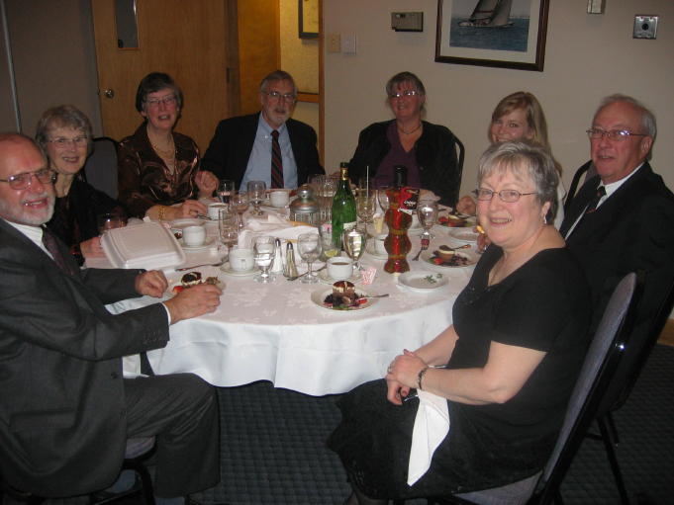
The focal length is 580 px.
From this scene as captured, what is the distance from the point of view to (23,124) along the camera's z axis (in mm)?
5039

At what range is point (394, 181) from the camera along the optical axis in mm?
3279

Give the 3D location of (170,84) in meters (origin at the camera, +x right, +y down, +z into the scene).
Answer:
(-0.93, -0.94, 3.25)

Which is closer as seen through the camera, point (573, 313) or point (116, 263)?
point (573, 313)

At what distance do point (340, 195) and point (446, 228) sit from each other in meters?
0.55

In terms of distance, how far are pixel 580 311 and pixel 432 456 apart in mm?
540

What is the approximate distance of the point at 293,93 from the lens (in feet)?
12.0

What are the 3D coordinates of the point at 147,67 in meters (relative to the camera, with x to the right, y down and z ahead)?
(-1.76, -1.72, 5.39)

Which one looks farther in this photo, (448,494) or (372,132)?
(372,132)

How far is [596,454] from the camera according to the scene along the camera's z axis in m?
2.50

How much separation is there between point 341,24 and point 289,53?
239 centimetres

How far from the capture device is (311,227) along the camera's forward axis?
241 centimetres

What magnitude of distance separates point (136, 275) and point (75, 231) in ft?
2.67

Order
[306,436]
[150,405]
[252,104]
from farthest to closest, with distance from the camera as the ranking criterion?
[252,104] → [306,436] → [150,405]

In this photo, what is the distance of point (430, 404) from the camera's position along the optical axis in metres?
1.57

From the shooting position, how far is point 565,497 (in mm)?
2246

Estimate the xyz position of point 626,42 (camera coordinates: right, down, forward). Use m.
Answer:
(1.66, -1.20, 3.31)

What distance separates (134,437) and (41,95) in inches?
174

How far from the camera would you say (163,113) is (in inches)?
127

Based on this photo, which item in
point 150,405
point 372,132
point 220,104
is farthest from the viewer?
point 220,104

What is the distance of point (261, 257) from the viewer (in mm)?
2021

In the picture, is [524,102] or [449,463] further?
[524,102]

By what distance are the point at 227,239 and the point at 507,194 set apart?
1096 mm
